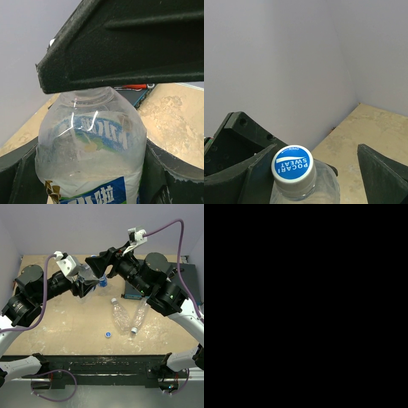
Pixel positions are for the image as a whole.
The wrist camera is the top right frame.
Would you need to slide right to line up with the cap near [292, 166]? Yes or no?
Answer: No
